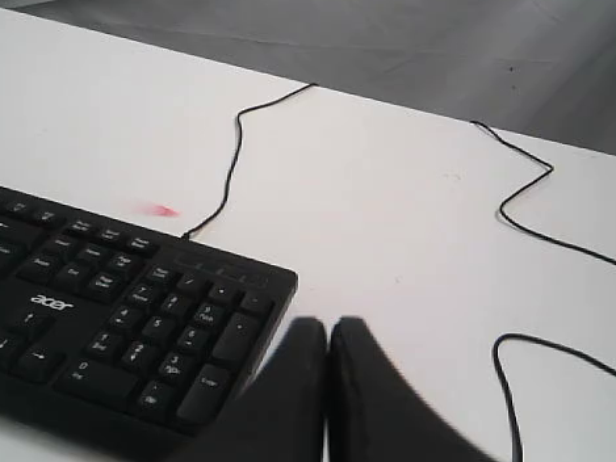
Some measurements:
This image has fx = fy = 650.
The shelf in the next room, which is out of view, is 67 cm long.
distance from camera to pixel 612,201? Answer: 0.555 m
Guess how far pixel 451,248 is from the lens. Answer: 0.467 m
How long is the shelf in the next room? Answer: 67 cm
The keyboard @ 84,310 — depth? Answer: 0.342 m
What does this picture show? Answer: A black keyboard lies on a white table with thin black cables, and a dark, blurry gripper part is at the bottom edge.
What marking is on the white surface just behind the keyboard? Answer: There is a small reddish-pink smudge on it.
